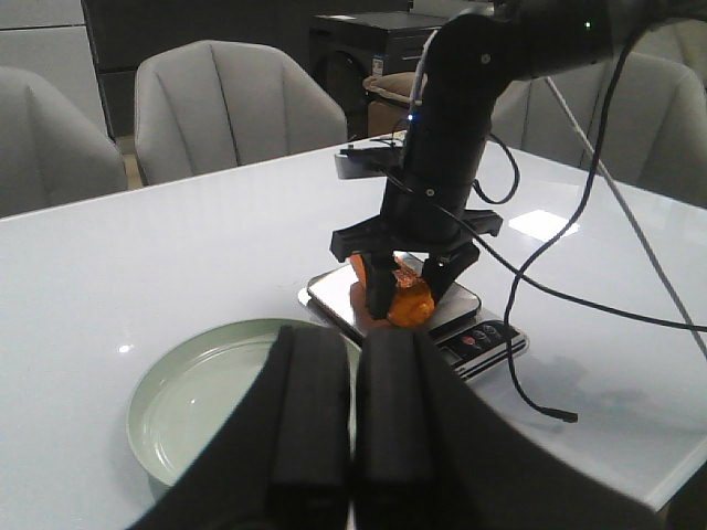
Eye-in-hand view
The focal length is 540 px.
Camera distance of point (534, 25)? Give it in mm. Roughly is fine.
Answer:
341
Estimate the distance between the camera and point (632, 349). Give it in mm. Roughly is fine.
Answer:
531
Report the point-to-point distance between point (140, 89) and point (537, 54). Give it in mm. Roughly is fine.
Answer:
961
How much is the distance from point (619, 95) to point (632, 349)? Give it in mm. Roughly is fine.
Answer:
789
the depth at point (675, 330)? Give it in mm. Roughly is fine.
Answer:
558
